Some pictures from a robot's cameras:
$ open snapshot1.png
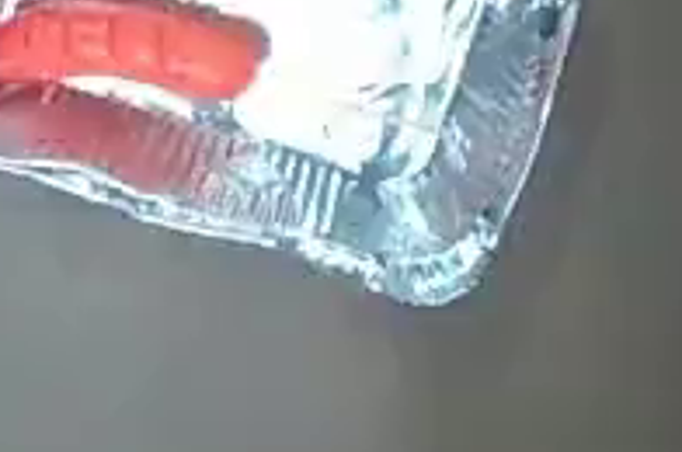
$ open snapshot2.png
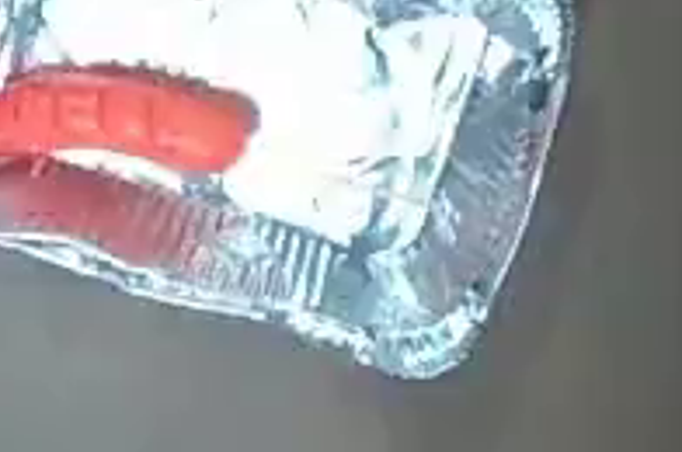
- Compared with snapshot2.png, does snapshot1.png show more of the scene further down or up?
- Down.
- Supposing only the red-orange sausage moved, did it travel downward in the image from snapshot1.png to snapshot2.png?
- Yes.
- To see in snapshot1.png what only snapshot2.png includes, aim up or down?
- Up.
